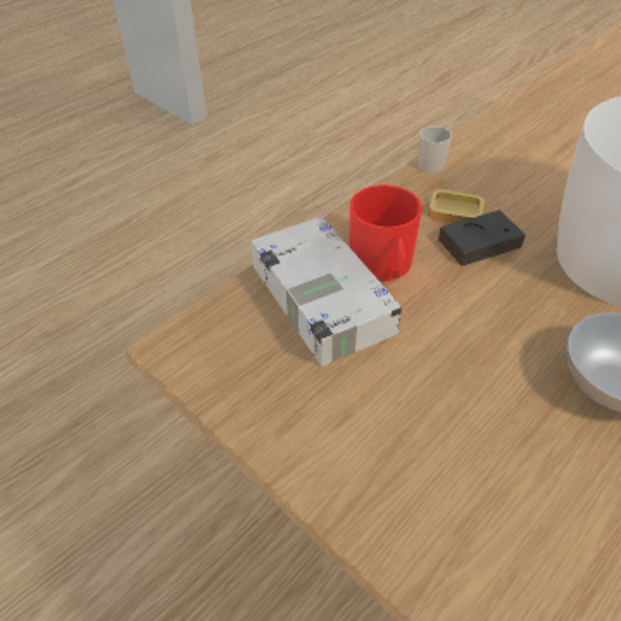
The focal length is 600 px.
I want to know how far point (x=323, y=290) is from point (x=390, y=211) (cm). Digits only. 18.3
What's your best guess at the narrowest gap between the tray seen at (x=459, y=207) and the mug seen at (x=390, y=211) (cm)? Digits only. 8.1
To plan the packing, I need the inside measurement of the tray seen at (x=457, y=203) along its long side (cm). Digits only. 6.7
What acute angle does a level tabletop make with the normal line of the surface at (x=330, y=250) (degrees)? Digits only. 90
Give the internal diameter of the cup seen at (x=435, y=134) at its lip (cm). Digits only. 4.8
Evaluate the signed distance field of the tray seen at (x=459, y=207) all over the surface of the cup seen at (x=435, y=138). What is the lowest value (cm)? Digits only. 6.8
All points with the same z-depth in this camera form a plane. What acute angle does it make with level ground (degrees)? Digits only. 43
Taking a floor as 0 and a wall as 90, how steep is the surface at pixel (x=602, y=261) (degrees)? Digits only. 82
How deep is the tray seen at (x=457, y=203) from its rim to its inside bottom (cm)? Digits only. 1.0
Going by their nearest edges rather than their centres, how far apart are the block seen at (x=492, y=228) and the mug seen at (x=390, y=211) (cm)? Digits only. 5.3
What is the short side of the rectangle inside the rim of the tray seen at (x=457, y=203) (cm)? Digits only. 4.6
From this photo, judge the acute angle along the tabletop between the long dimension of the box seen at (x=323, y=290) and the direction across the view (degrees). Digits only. 62
